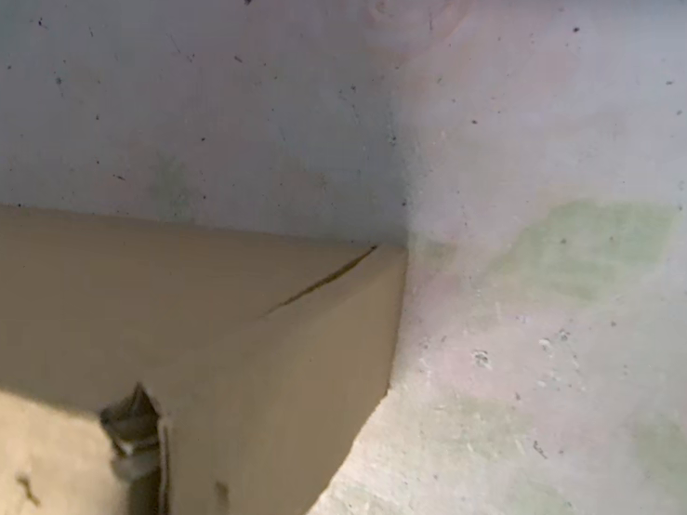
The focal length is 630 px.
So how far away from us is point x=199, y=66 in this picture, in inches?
~9.6 in.
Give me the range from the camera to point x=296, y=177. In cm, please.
~24.1 cm.
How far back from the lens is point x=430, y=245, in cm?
~23.2 cm.
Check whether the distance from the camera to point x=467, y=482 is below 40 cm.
Yes.
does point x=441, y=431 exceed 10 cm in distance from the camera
Yes.
